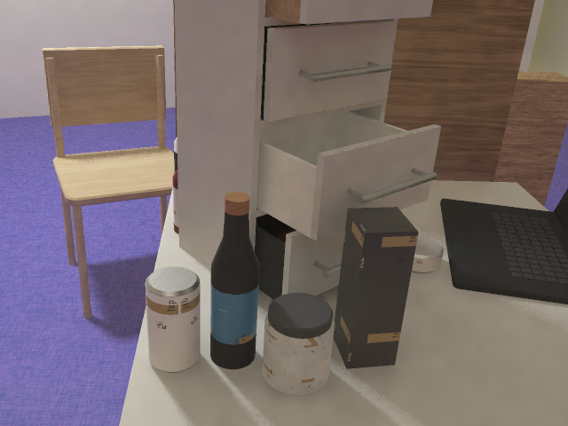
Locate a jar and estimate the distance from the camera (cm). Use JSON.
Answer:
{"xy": [297, 343], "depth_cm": 68.6}

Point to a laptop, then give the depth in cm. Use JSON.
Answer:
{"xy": [508, 249], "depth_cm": 108.0}

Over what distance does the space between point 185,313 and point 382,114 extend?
1.553 feet

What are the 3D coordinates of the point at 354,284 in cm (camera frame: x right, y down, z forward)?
(8.8, 8.9, 73.0)

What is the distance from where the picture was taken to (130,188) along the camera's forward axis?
195.4 centimetres

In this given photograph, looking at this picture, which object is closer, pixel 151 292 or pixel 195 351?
pixel 151 292

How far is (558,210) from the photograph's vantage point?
1228 millimetres

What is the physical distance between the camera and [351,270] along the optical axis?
743mm

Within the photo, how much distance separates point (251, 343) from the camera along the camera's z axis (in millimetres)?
759

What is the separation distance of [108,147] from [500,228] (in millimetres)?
2914

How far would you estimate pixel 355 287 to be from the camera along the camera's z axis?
28.62 inches

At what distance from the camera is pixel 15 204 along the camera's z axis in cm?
283.1

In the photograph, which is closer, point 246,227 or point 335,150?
point 246,227

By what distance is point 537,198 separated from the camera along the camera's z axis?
8.652 ft

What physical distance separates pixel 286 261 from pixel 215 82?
0.27 m

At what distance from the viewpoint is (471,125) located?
1.51m

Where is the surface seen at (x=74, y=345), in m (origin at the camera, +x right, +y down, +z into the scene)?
(-0.682, 0.433, 1.922)

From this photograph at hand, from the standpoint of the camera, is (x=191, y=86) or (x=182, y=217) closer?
(x=191, y=86)

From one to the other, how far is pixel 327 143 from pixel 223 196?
235mm
